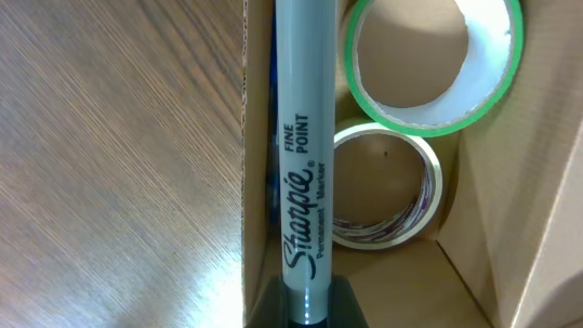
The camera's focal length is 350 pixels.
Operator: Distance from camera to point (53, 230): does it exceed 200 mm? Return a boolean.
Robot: true
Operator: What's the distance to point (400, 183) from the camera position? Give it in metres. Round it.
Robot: 0.25 m
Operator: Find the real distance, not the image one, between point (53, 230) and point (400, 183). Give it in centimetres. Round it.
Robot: 27 cm
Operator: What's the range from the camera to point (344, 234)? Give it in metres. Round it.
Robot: 0.25 m
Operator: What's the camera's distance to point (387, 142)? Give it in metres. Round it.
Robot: 0.24 m
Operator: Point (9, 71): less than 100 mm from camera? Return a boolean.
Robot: false
